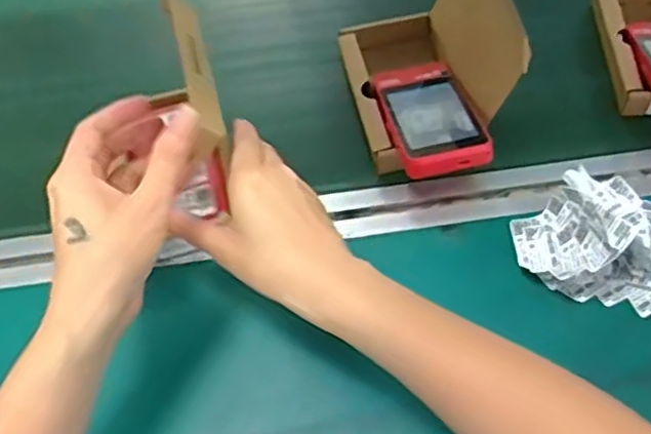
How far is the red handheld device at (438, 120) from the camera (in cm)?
52.1
